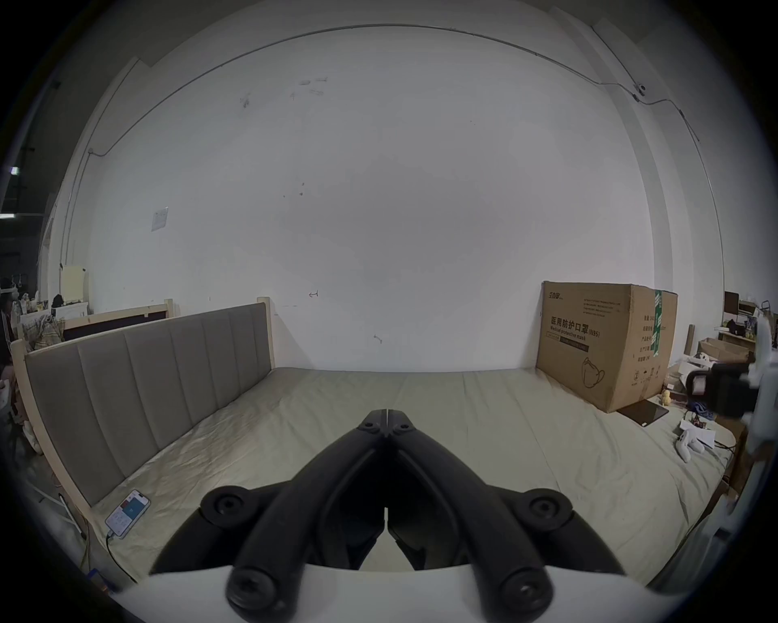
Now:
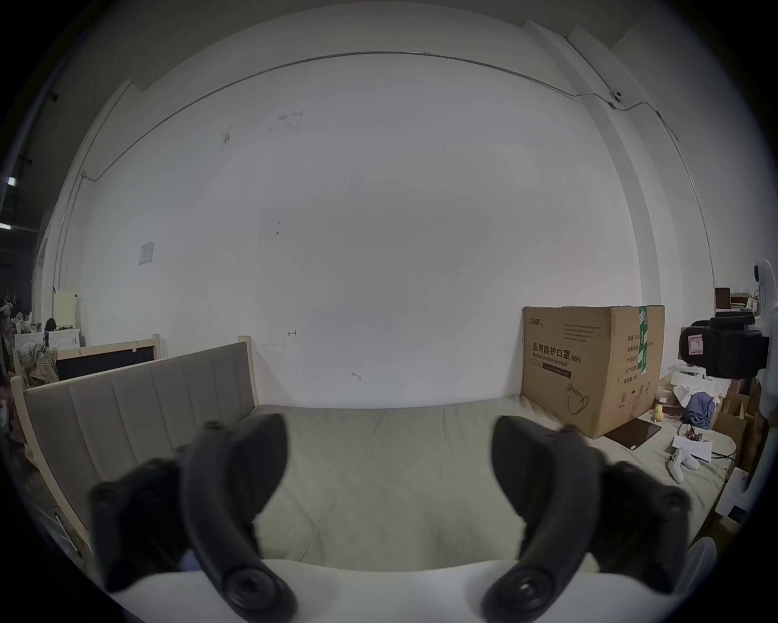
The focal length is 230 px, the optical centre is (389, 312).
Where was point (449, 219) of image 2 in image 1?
[475, 189]
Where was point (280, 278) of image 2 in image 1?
[303, 239]
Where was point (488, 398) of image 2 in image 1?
[505, 368]
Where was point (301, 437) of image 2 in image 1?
[323, 397]
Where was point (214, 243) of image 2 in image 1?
[234, 204]
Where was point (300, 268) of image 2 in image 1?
[324, 229]
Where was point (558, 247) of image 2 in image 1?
[578, 226]
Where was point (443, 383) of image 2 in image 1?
[463, 350]
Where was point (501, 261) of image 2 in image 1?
[524, 233]
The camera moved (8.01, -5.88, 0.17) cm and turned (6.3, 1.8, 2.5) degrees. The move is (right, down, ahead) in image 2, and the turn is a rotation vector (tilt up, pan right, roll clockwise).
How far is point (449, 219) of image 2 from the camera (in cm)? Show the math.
Match in image 1: (475, 189)
Lens distortion: too large to triangulate
Depth by eye ≈ 113.3 cm
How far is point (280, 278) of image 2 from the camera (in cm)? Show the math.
Match in image 1: (303, 239)
Lens distortion: too large to triangulate
Depth by eye ≈ 111.9 cm
